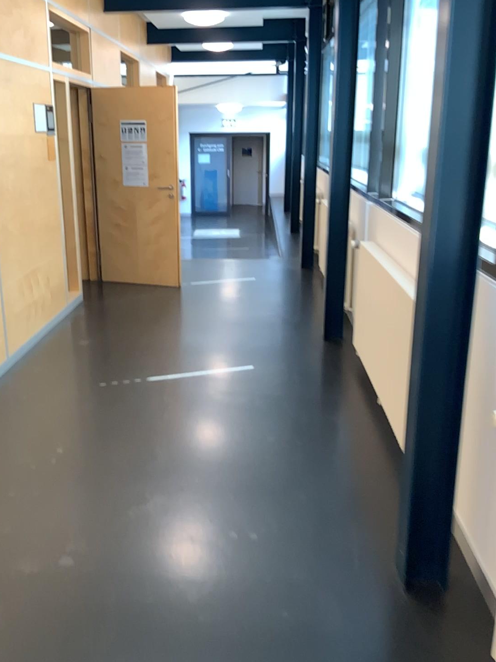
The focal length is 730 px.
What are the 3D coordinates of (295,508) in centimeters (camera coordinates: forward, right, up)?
(319, 21, -78)

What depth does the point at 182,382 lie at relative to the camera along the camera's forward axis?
4710 mm

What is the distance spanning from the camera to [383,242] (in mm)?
4465

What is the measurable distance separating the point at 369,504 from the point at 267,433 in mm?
897

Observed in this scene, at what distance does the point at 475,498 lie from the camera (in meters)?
2.57

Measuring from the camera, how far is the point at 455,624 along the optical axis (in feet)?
7.99

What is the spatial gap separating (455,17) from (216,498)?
2.13m

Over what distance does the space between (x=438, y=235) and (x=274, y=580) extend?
1.36 m

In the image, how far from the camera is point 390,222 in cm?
444

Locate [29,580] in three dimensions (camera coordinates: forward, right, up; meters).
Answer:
(2.64, -0.81, -0.92)

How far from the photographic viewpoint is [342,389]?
468 cm

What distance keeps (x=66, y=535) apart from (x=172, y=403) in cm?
152

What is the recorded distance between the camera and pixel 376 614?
8.15 ft

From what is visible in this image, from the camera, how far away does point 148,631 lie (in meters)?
2.38

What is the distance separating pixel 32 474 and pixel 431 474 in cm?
193

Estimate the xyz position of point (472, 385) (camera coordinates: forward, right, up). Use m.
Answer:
(2.63, 0.80, -0.20)

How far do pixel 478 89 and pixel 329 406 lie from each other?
8.10 feet

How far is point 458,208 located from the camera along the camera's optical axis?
230cm
